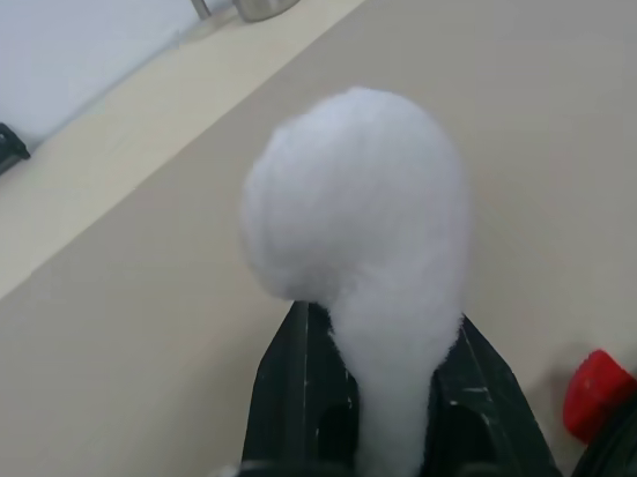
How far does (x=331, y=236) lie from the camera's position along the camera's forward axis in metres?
0.062

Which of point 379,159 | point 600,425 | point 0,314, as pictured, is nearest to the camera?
point 379,159

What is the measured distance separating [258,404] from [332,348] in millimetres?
13

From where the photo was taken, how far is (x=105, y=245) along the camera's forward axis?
299 millimetres

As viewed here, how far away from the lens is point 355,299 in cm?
6.3

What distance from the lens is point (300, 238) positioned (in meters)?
0.063

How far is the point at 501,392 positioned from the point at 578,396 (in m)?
0.093

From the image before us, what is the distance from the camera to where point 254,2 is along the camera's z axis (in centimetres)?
46.3

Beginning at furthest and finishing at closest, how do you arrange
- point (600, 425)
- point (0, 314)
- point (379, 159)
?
point (0, 314)
point (600, 425)
point (379, 159)

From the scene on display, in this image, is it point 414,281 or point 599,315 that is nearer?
point 414,281

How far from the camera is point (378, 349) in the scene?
62 mm

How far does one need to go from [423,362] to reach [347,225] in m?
0.021

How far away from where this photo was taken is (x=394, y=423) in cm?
6.3

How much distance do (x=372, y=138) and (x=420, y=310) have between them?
0.078 ft

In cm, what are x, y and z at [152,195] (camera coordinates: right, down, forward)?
(-11.5, -3.0, 31.7)

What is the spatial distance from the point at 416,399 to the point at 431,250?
21 mm

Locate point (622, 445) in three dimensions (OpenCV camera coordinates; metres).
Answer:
(0.082, 0.056, 0.119)

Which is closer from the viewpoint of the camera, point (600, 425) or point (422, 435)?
point (422, 435)

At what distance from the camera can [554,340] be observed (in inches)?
5.93

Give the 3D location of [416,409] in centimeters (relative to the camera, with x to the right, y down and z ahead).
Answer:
(1.4, 2.4, 6.3)

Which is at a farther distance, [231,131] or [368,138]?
[231,131]

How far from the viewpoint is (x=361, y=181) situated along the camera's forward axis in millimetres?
60
